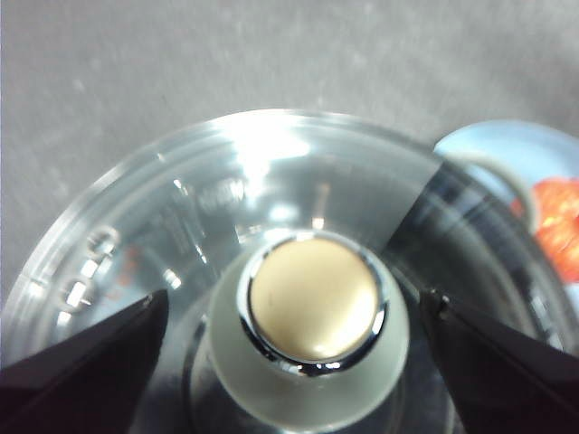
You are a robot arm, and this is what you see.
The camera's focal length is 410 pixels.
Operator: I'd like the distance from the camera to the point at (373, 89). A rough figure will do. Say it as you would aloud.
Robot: Forty-four centimetres
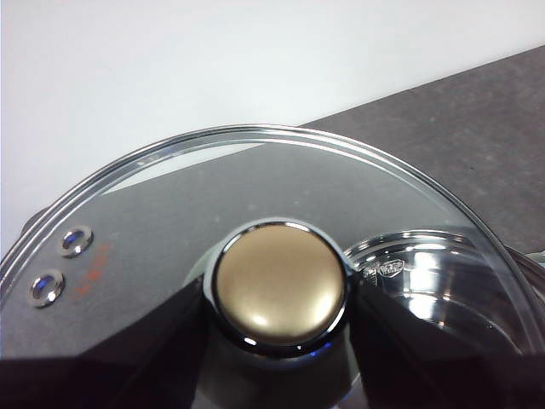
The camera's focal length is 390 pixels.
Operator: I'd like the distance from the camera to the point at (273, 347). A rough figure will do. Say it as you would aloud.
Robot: Ten centimetres
